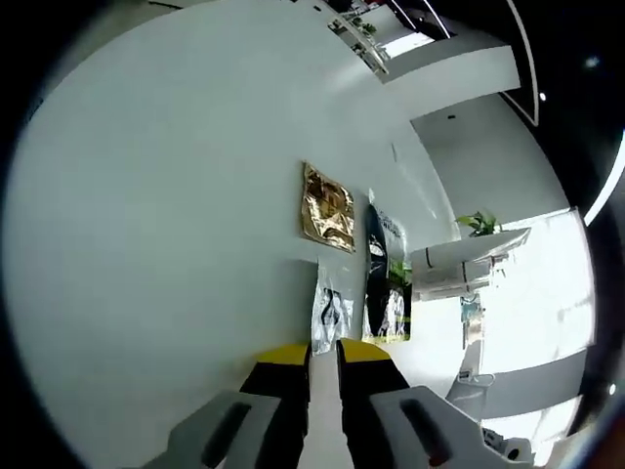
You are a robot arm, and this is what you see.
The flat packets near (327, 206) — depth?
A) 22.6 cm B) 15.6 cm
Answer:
B
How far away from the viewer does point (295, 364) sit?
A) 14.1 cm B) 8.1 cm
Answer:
B
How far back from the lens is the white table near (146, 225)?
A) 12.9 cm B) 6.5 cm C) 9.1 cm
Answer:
B
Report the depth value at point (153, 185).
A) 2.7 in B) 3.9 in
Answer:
A
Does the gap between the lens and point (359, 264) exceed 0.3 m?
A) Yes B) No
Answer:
B
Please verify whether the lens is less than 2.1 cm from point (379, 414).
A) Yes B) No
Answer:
B
